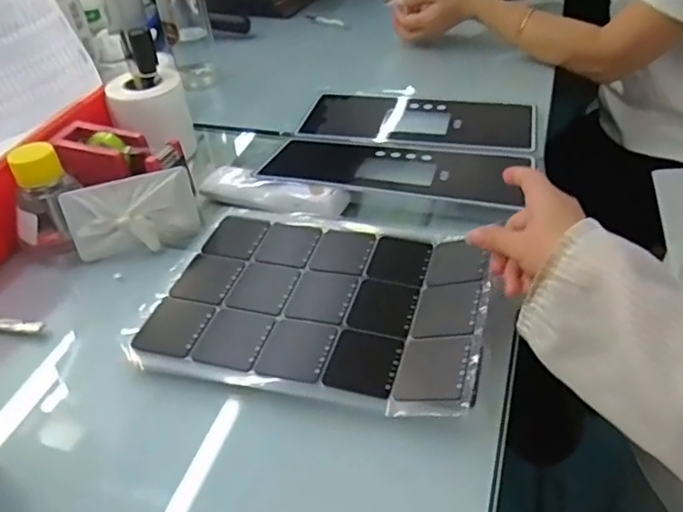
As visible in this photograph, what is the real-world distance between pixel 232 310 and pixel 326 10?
82.1cm

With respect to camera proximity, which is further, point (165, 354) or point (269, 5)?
point (269, 5)

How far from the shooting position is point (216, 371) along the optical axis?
453mm

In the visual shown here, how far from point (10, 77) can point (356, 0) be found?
70.0cm

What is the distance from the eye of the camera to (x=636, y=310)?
0.371 meters

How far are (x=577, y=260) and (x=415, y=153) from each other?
0.314m

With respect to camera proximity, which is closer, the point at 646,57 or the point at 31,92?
the point at 31,92

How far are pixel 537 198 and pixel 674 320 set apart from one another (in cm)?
13.1

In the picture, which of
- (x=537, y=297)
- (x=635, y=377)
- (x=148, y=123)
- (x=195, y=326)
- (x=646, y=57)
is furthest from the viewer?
(x=646, y=57)

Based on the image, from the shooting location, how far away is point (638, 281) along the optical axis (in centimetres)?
37.7

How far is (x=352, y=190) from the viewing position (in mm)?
632

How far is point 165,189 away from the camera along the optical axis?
571 millimetres

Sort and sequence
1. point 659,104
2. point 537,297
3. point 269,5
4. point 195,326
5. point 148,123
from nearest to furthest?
point 537,297 → point 195,326 → point 148,123 → point 659,104 → point 269,5

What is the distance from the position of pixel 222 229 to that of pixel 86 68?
0.275 m

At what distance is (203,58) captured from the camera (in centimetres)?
86.9

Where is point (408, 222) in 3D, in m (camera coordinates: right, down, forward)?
(0.067, -0.034, 0.603)

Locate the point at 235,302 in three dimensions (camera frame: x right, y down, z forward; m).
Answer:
(-0.088, 0.039, 0.504)

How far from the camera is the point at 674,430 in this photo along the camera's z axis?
364mm

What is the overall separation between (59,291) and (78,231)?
0.059 m

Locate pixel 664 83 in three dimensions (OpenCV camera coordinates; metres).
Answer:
(0.491, -0.262, 0.905)

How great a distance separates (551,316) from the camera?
41.6 cm

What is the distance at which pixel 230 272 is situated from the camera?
53.3 cm

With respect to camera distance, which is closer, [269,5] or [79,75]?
[79,75]
